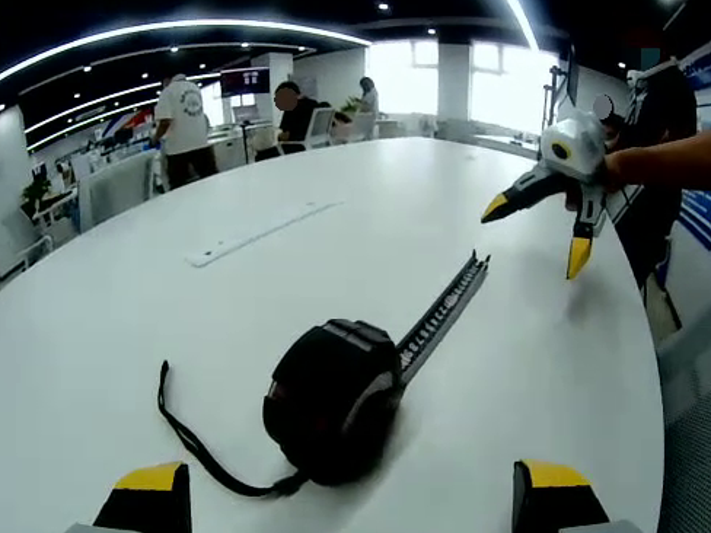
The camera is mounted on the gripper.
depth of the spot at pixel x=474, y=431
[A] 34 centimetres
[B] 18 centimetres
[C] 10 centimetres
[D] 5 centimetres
[B] 18 centimetres
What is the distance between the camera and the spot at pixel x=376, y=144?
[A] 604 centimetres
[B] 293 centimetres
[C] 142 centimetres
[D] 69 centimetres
[C] 142 centimetres
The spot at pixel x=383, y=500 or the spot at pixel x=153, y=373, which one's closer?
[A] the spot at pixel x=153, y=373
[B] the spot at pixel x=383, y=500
[B] the spot at pixel x=383, y=500
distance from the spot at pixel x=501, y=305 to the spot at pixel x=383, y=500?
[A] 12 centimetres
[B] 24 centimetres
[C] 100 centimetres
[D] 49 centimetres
[B] 24 centimetres
